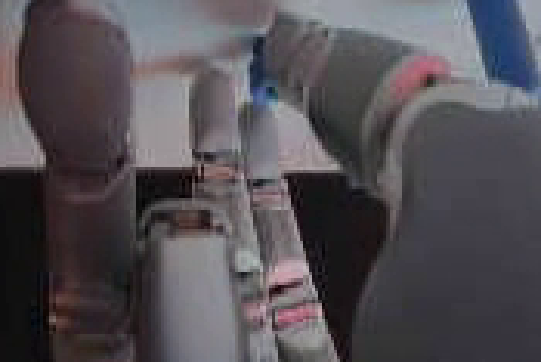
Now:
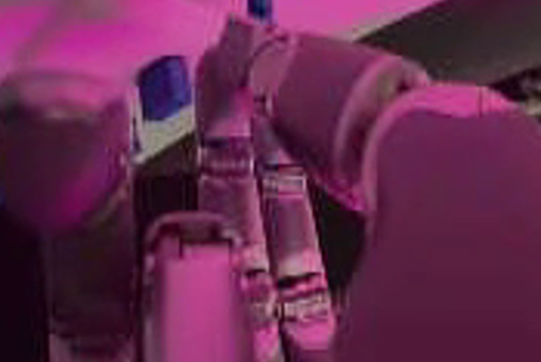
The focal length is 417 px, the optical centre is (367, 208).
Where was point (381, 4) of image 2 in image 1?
out of view
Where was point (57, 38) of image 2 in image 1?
[534, 46]
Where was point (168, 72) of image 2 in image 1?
out of view
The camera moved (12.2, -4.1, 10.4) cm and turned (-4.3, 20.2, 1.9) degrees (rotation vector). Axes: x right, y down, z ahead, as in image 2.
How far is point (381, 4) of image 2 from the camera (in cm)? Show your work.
In image 1: out of view, so can't triangulate
Estimated depth ~ 20.6 cm
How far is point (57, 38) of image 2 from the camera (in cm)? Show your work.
In image 1: (534, 46)
Lens distortion: too large to triangulate
Estimated depth ~ 12.0 cm
